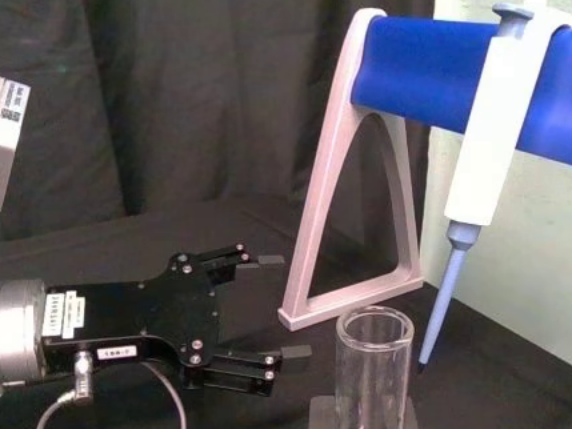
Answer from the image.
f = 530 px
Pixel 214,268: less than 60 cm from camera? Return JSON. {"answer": true}
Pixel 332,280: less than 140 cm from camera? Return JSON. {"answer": true}
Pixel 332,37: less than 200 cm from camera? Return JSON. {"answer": true}
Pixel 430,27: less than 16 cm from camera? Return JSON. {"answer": false}
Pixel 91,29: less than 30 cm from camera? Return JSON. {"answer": false}
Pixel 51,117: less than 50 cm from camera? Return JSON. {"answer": false}
